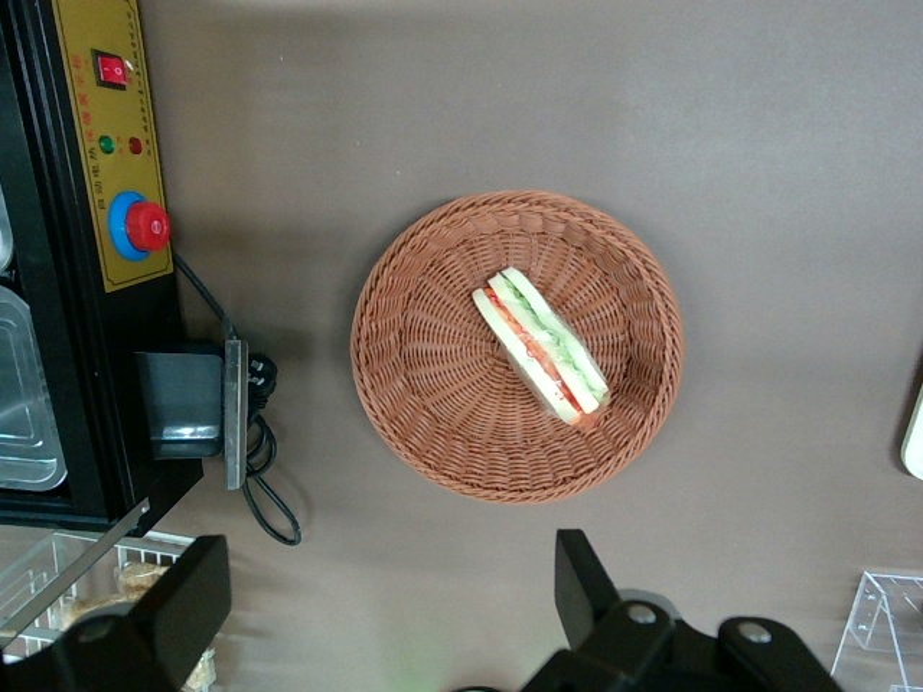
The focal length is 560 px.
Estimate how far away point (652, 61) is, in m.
0.46
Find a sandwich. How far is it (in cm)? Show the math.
Location: (550, 356)
Opposite edges: (487, 282), (598, 415)
Span in pixels = √((598 - 487)² + (415 - 282)²) = 173 px
Physical span ≈ 15.0 cm
Distance from the camera = focal length · physical span / span in pixels = 560 · 15.0 / 173 = 48.6 cm
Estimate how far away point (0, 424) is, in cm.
50.6
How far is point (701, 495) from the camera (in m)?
0.58
